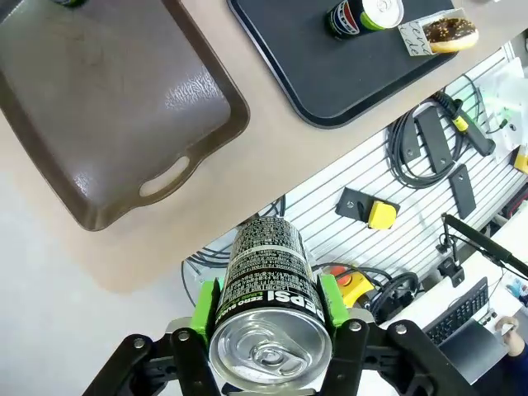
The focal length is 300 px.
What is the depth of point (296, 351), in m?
0.117
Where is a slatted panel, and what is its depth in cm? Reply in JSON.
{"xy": [330, 194], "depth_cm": 61.2}
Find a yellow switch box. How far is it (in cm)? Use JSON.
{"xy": [381, 216], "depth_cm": 61.5}
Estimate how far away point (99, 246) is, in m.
0.415
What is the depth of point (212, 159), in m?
0.399
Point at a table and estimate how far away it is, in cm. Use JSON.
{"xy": [272, 140], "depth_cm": 40.2}
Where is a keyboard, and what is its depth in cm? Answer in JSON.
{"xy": [462, 309], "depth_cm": 74.6}
